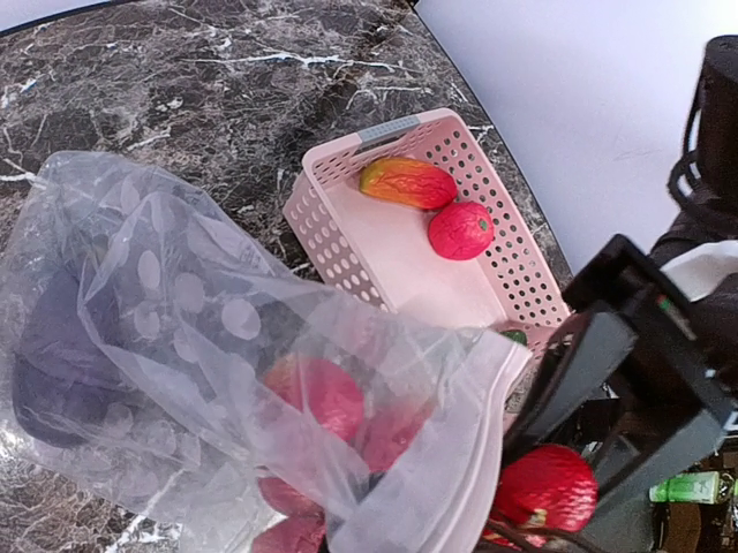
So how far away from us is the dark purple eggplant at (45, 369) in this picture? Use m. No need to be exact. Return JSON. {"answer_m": 0.21}
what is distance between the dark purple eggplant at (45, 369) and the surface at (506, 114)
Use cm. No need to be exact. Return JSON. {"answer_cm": 71}
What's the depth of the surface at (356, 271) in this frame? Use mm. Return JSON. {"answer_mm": 300}
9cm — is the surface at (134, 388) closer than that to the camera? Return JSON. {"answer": false}
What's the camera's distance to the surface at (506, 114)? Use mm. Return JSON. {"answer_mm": 615}
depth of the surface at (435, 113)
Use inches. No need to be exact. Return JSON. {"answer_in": 15}
